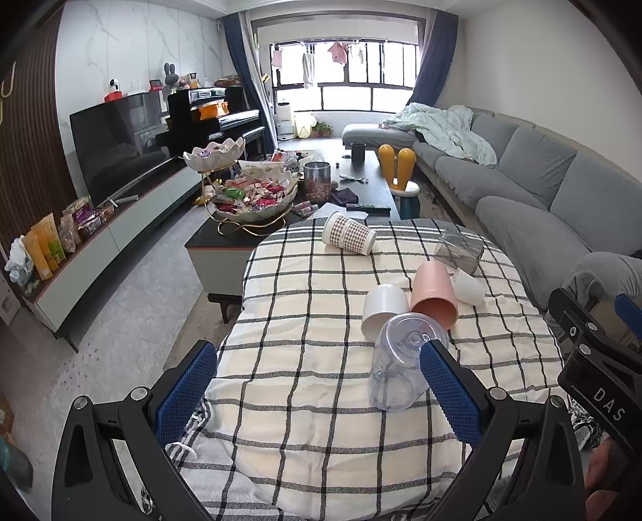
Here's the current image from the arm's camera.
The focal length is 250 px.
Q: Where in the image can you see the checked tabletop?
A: x=305, y=288
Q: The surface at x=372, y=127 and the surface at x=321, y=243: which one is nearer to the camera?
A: surface at x=321, y=243
